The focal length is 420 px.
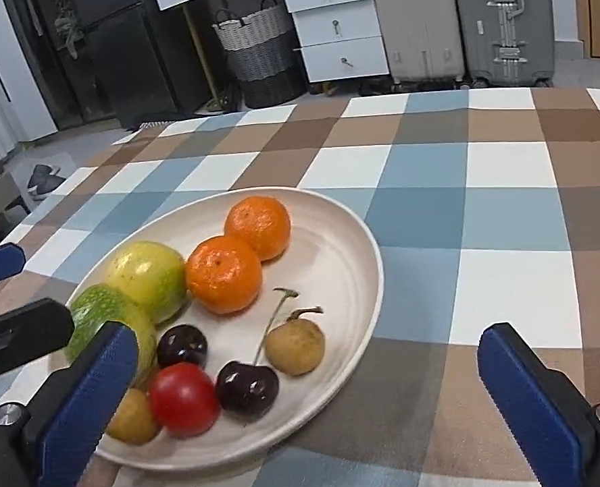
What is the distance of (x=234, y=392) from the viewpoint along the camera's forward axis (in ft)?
0.540

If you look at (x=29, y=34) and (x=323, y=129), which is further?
(x=29, y=34)

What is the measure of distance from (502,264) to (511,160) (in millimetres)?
109

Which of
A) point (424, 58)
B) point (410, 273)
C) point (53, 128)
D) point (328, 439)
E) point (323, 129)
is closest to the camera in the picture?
point (328, 439)

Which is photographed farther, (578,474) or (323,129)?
(323,129)

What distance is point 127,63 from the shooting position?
1910mm

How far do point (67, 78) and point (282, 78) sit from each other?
1614 millimetres

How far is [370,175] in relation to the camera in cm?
31.0

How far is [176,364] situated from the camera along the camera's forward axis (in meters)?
0.174

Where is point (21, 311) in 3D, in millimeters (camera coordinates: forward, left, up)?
(115, 92, -24)

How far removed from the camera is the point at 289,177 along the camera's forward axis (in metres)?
0.341

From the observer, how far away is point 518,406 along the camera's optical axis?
84mm

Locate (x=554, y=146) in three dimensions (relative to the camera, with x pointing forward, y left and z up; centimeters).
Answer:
(27.2, -19.7, 7.2)

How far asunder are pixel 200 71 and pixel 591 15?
1.971 metres

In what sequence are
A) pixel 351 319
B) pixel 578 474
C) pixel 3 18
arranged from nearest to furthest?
1. pixel 578 474
2. pixel 351 319
3. pixel 3 18

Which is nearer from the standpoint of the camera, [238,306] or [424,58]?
[238,306]

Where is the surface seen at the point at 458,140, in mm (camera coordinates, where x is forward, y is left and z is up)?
(315, -130, 83)

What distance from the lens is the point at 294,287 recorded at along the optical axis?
0.763 feet

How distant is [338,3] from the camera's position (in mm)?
1377

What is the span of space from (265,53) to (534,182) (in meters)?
1.630

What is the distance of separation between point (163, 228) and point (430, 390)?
21.0 cm

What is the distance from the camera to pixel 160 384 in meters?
0.164

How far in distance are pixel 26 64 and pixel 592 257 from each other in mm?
3269
